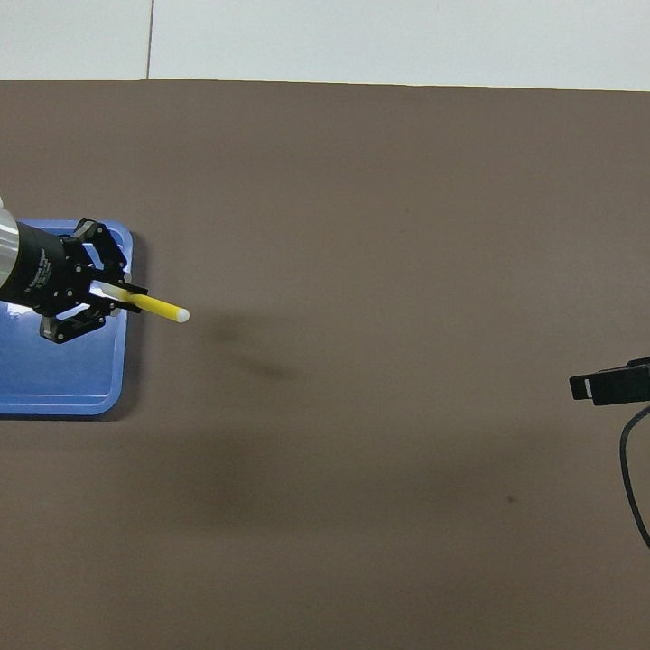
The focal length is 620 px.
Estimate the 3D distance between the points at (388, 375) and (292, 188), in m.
0.310
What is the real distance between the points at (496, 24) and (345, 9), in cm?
23.4
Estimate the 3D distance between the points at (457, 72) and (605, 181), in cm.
27.8
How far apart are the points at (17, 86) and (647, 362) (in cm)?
96.9
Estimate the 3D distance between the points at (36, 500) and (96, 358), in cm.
20.2
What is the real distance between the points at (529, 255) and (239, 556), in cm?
58.0
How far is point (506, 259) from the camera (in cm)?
89.7
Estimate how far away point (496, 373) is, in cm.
87.5
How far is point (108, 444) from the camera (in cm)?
84.4
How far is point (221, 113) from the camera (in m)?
0.927
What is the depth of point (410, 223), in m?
0.903
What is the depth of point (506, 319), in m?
0.887
